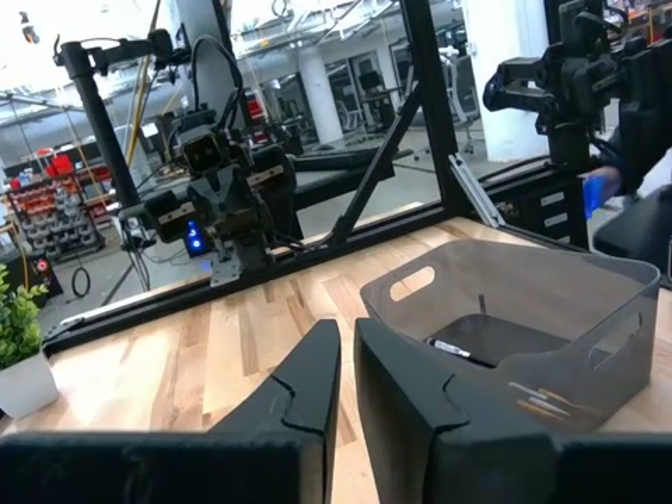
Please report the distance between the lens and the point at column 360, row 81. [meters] 4.440 meters
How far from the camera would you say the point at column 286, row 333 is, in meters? 0.569 meters
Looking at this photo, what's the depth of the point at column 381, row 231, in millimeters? 808 millimeters
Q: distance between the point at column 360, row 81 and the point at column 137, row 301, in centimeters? 407.4 centimeters
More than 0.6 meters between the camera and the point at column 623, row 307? no
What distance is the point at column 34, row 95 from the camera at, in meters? 4.152 meters
